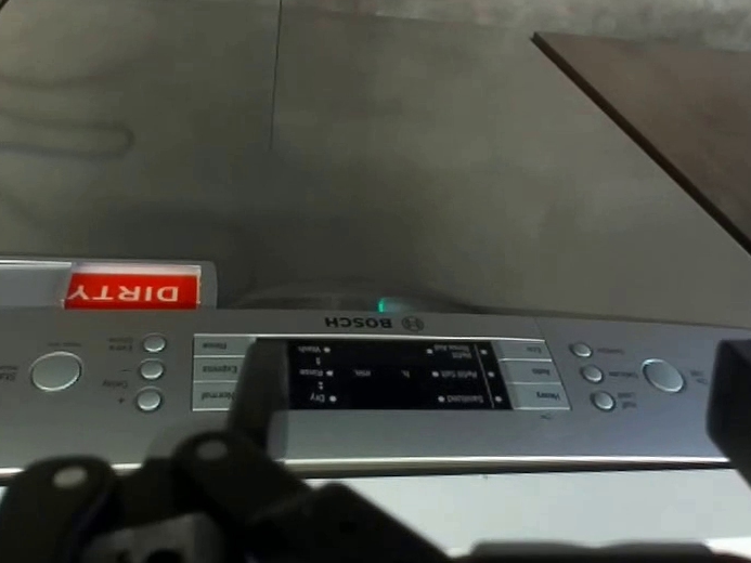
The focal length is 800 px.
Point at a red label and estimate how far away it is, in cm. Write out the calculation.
Location: (101, 290)
Opposite edges: (67, 291), (198, 291)
Size in pixels = 198 - 67 = 131 px
Real size ≈ 6.6 cm
Depth = focal length · real size / size in pixels = 800 · 6.6 / 131 = 40.3 cm
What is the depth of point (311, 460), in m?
0.34
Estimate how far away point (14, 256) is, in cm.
43.4
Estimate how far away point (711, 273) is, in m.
0.53
